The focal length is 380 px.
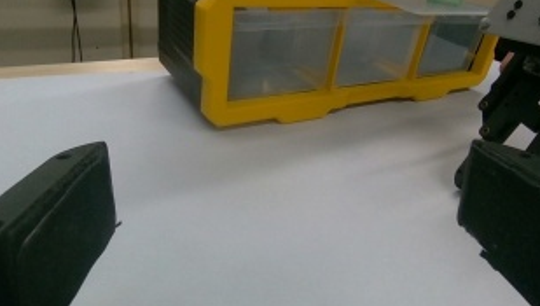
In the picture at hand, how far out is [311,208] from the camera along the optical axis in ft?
0.88

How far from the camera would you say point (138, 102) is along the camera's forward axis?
369 millimetres

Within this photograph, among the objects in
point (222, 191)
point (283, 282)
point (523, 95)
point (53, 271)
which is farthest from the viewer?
point (523, 95)

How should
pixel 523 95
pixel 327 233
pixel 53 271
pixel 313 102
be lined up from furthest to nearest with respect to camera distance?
pixel 313 102 > pixel 523 95 > pixel 327 233 > pixel 53 271

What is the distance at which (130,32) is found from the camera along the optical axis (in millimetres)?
1459

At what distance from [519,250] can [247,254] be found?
165 mm

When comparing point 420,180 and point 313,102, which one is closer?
point 420,180

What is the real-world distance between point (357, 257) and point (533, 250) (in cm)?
16.8

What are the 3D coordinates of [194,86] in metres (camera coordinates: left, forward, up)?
(0.068, 0.335, 0.060)

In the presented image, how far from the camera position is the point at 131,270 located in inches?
7.98

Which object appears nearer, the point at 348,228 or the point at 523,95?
the point at 348,228

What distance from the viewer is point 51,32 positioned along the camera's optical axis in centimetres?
133.5

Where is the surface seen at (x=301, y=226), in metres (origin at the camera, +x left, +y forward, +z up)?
(-0.020, 0.250, -0.047)

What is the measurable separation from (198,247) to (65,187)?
159 mm

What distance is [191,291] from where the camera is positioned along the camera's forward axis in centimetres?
19.7

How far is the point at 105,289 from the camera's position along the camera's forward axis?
7.49 inches

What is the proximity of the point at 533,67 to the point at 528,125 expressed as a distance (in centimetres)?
4.5

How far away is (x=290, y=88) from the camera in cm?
36.6

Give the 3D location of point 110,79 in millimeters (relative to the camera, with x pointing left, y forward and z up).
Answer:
(176, 405, 81)

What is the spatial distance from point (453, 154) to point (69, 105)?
0.36m

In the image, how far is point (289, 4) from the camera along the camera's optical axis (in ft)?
1.00

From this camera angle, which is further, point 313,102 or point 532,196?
point 313,102

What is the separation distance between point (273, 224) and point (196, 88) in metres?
0.15
